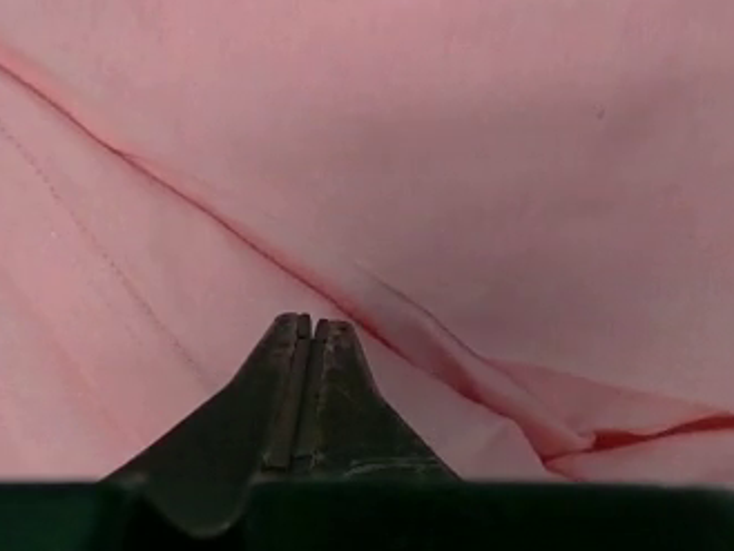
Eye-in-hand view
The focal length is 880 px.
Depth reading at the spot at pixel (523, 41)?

About 182 mm.

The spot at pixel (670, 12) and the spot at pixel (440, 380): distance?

About 93 mm.

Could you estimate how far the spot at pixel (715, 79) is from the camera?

About 178 mm.

